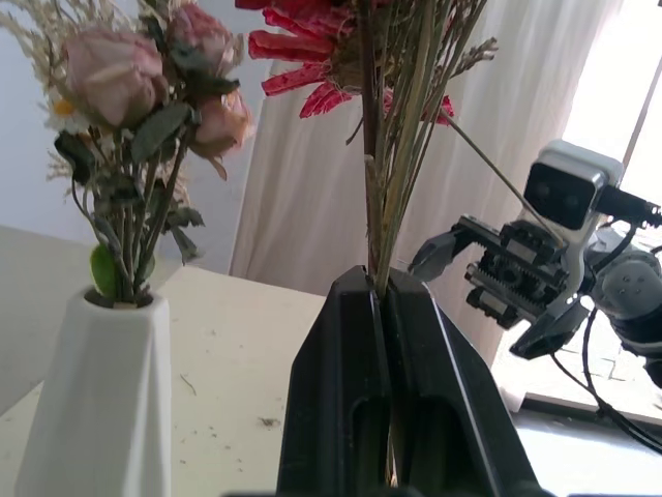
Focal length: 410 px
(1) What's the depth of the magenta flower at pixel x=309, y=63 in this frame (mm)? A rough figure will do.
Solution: 114 millimeters
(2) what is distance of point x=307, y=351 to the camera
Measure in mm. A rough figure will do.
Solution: 69 millimeters
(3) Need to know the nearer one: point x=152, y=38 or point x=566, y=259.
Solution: point x=152, y=38
